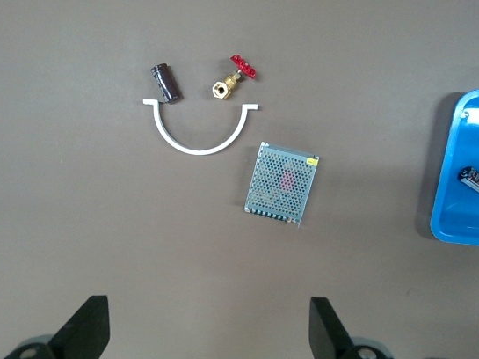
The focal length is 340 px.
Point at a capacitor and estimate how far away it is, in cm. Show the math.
Position in the image: (164, 83)
Edges: (158, 64), (174, 101)
Span in the image = √((174 - 158)² + (101 - 64)²) = 40 px
Physical span ≈ 6.6 cm
Depth = focal length · physical span / span in the image = 340 · 6.6 / 40 = 56.1 cm
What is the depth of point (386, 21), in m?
0.57
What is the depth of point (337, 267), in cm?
65.0
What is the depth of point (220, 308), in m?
0.68
